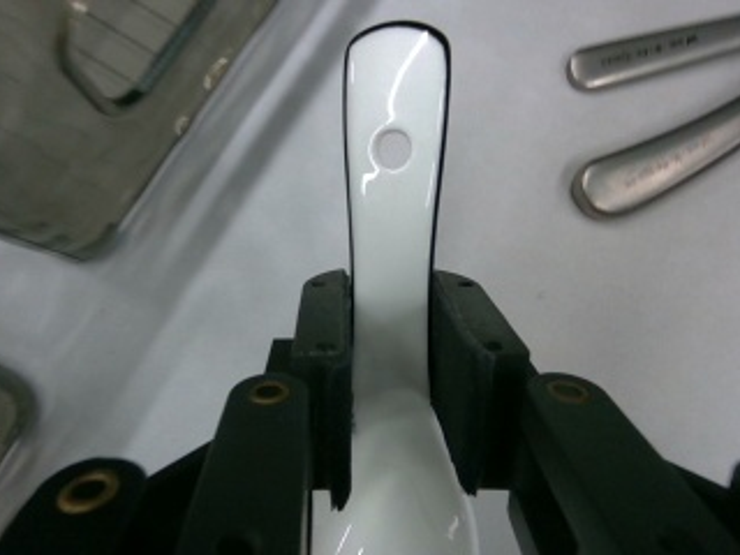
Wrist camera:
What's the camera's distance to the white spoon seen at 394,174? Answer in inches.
About 3.8 inches
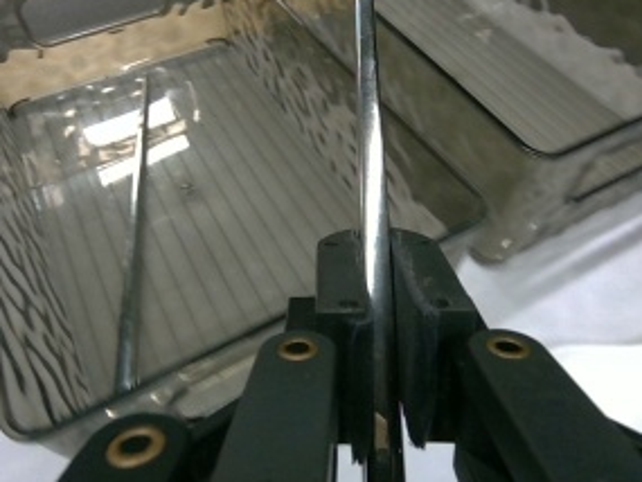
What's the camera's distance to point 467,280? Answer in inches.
About 9.2 inches
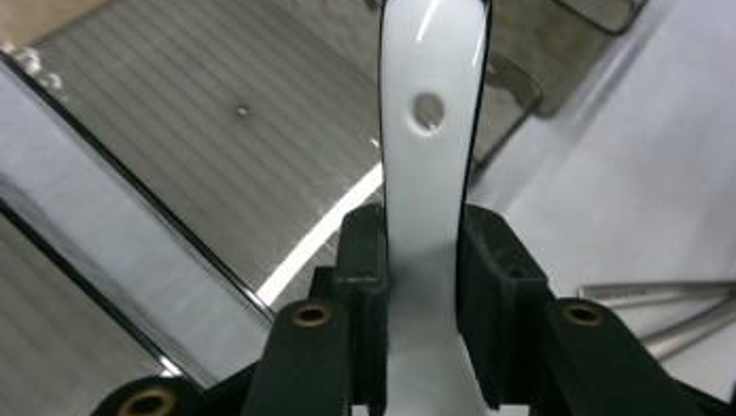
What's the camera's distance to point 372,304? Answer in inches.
About 2.9 inches
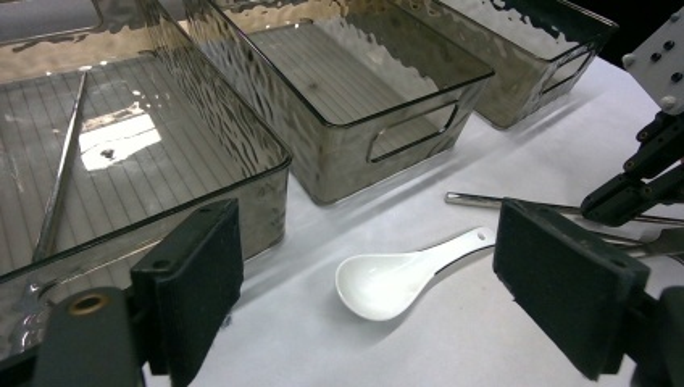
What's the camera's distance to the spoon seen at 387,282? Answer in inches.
About 8.7 inches
